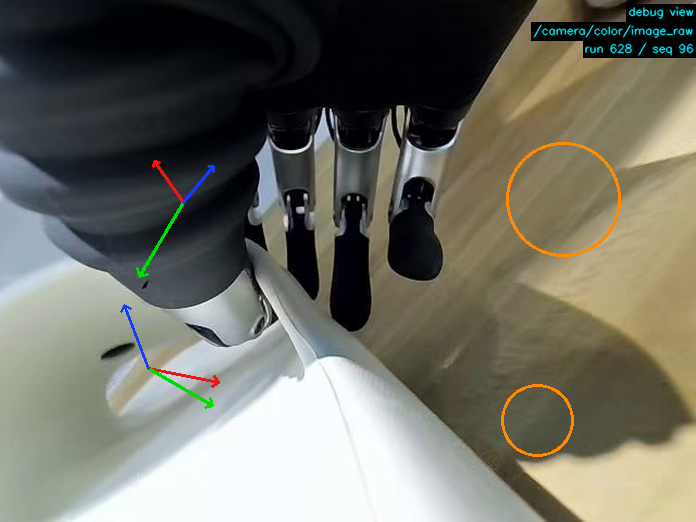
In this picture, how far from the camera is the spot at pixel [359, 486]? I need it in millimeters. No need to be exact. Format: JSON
{"result_mm": 87}
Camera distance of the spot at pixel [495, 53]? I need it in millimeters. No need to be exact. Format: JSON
{"result_mm": 70}
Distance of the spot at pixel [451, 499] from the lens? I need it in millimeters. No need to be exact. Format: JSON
{"result_mm": 72}
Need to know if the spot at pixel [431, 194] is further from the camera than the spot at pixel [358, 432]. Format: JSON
{"result": true}
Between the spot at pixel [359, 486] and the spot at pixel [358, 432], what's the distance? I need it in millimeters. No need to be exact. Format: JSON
{"result_mm": 15}
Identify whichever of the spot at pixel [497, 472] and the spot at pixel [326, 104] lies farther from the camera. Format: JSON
{"result": "spot at pixel [497, 472]"}
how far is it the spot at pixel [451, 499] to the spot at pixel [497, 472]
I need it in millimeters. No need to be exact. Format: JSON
{"result_mm": 82}
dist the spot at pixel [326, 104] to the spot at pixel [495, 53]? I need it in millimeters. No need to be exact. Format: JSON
{"result_mm": 36}
